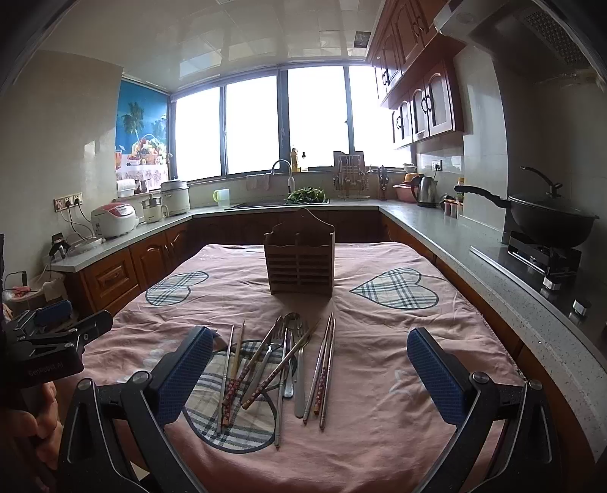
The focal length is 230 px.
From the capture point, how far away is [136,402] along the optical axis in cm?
4.8

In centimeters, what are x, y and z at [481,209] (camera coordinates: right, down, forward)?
(74.5, -21.8, 78.7)

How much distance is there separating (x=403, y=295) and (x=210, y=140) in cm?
255.9

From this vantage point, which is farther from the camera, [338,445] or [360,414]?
[360,414]

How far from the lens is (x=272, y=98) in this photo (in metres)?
2.000

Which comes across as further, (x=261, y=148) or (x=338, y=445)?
(x=261, y=148)

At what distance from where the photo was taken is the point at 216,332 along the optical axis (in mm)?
383

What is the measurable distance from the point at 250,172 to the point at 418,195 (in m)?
1.641

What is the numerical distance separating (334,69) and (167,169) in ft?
7.047

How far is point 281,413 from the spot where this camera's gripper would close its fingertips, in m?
0.186

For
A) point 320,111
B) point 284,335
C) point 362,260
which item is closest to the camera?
point 284,335

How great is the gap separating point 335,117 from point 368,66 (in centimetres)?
72.9

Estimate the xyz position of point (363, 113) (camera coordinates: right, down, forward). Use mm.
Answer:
(551, -1480, 1984)

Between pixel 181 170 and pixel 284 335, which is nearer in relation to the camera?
pixel 284 335

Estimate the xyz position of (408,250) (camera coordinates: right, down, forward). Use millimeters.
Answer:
(344, -35, 754)

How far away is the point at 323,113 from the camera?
202.6 centimetres

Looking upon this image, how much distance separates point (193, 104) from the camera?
6.678 feet

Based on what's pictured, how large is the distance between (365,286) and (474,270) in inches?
10.83

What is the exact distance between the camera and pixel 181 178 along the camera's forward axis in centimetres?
234.6

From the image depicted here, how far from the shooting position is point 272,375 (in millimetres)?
295

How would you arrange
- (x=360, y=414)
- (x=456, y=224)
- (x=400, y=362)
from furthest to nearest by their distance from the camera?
(x=456, y=224) → (x=400, y=362) → (x=360, y=414)

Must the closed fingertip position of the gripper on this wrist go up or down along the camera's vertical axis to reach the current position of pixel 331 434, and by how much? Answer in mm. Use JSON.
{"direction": "down", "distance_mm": 156}

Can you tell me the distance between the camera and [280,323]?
16.41 inches

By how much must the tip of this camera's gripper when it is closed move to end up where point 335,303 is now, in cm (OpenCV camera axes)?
(5.5, 5.4, 35.5)

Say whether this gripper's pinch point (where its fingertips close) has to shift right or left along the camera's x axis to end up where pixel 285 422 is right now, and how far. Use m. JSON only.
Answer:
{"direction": "left", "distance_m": 0.029}

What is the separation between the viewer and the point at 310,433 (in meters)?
0.209

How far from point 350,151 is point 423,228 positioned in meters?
1.566
